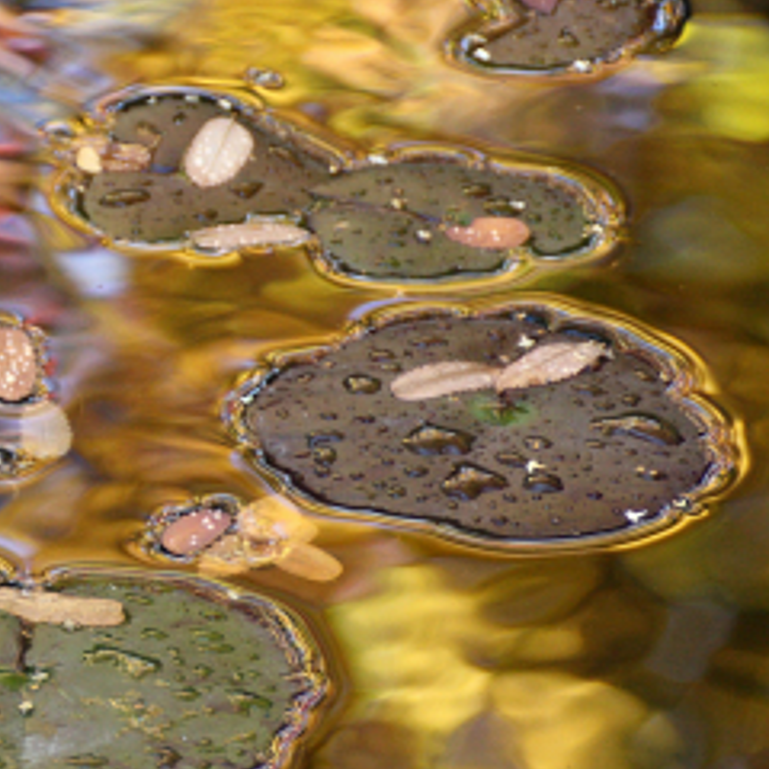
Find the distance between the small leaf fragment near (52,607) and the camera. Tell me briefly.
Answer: Its depth is about 59.8 centimeters.
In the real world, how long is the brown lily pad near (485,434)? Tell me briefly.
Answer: Approximately 14.1 centimeters.
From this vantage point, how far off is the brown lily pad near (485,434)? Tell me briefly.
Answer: I'd estimate 64.3 centimeters.
